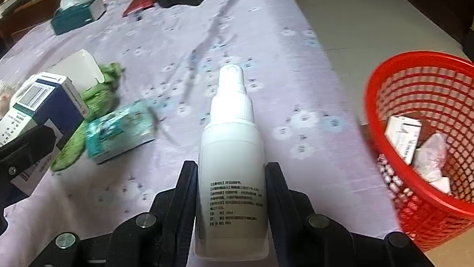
If the teal packet at (x=119, y=131) started tipping sideways toward the white spray bottle at (x=231, y=147), which side of the teal packet at (x=119, y=131), left or right as the camera sees it, would need a brace? Answer: right
Suppose a straight sweep across the picture passes the teal packet at (x=119, y=131) and then the white spray bottle at (x=231, y=147). Does it end on the right or left side? Answer: right
